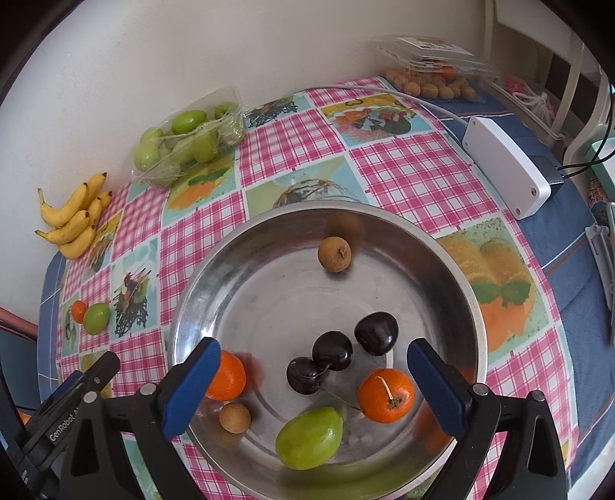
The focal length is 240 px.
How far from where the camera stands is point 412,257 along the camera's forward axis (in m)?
0.162

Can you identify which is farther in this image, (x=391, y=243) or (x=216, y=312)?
(x=216, y=312)

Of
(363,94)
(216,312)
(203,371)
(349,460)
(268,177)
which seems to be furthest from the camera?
(363,94)

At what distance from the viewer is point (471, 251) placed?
0.171 m

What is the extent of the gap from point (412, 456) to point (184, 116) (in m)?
0.454

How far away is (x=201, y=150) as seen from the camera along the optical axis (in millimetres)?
261

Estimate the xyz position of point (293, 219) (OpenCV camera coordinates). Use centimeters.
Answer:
(-1.5, -4.1, 18.7)

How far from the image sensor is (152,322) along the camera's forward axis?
0.216 metres

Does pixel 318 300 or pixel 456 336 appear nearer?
pixel 456 336

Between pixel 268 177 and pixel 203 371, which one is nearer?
pixel 203 371

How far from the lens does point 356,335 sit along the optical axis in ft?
0.511

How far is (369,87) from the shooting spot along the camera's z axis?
0.909ft

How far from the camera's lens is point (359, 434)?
14.2 centimetres

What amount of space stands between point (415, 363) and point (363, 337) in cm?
5.7

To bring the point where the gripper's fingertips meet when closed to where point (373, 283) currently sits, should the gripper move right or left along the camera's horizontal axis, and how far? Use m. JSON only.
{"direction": "right", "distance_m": 0.047}

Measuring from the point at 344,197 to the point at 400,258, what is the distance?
83mm

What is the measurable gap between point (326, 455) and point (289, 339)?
9.4 cm

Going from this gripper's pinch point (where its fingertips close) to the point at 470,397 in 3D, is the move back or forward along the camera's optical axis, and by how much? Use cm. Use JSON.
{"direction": "back", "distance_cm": 7.0}

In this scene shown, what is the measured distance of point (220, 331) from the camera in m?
0.193

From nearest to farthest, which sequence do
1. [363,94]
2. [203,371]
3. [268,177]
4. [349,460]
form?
[203,371], [349,460], [268,177], [363,94]

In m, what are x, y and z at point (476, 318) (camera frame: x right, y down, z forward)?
(0.106, 0.031, 0.123)

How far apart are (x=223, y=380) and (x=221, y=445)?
0.199 feet

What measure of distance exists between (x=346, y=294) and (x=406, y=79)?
0.352 m

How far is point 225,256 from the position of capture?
188mm

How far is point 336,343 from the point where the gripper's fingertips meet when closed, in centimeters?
2.9

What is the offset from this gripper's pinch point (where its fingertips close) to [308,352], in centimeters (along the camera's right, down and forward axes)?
(-0.4, 2.6, 4.5)

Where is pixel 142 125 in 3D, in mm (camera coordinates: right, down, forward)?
(-303, -261, 281)
